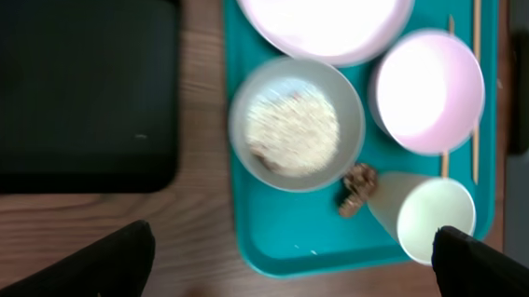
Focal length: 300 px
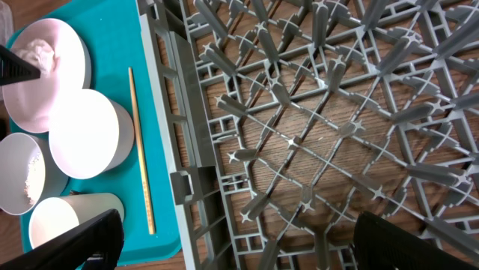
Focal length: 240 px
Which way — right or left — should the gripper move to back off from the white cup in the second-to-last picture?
left
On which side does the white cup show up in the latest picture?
left
